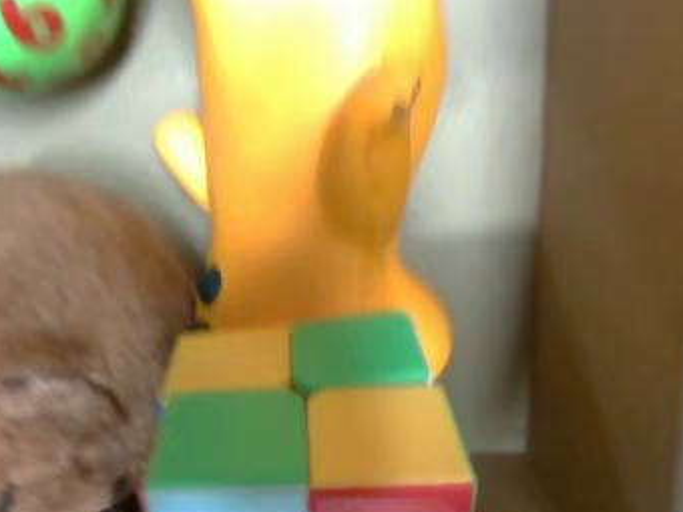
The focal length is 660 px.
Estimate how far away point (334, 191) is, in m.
0.131
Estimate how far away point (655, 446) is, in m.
0.128
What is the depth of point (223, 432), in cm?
10.4
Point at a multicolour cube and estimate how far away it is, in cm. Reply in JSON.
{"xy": [312, 482], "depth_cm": 9.3}
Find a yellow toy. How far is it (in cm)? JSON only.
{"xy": [294, 159], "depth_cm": 13.8}
